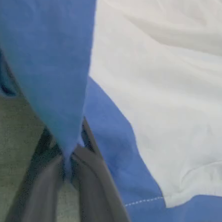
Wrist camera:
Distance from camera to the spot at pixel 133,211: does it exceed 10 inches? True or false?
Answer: false
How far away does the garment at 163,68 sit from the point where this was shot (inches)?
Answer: ~8.3 inches
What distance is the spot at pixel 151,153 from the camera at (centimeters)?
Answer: ~17.7 centimeters
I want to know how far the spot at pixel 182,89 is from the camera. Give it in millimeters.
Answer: ~224 millimeters
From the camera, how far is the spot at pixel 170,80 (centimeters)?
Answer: ~21.5 centimeters
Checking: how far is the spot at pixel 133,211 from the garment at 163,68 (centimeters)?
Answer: ~11.3 centimeters
